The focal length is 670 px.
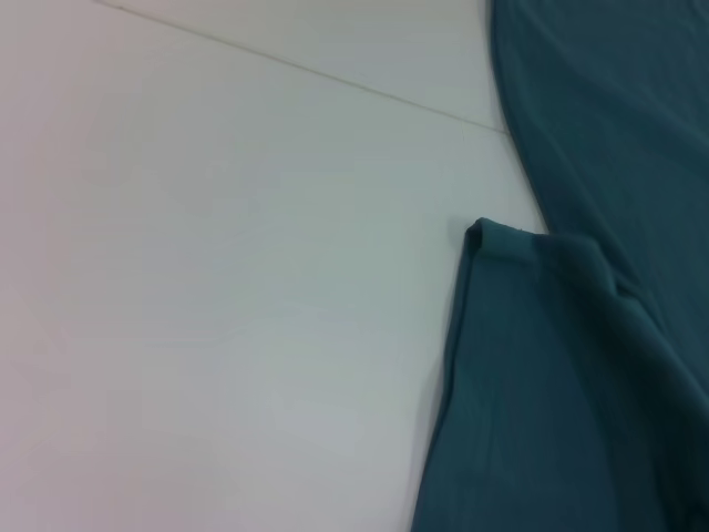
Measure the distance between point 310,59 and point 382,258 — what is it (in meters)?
0.130

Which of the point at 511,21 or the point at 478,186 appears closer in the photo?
the point at 478,186

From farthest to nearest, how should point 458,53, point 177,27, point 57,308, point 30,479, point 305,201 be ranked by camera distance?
point 458,53 > point 177,27 > point 305,201 > point 57,308 > point 30,479

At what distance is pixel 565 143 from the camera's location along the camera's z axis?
381mm

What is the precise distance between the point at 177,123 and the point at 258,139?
0.117ft

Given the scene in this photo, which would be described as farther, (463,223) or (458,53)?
(458,53)

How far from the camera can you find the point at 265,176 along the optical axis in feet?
0.965

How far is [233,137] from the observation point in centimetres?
30.2

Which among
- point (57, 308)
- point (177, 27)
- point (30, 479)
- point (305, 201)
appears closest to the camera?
point (30, 479)

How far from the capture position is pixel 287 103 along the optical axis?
0.328 m

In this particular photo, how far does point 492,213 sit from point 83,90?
19.3cm

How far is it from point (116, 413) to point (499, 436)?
135mm

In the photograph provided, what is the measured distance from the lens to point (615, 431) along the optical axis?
27.1 cm

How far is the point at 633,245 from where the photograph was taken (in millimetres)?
344

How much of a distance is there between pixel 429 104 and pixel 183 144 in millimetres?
142

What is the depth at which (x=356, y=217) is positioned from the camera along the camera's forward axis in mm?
297

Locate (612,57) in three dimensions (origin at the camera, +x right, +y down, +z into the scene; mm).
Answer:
(180, -145, 463)

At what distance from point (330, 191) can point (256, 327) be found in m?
0.083

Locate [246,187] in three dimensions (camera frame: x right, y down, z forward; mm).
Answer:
(-43, -35, 286)

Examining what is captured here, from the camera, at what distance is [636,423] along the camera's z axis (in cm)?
27.2

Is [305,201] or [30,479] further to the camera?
[305,201]

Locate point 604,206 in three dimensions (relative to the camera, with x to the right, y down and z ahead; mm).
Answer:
(135, -34, 358)

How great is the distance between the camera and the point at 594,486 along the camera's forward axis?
25.4 cm
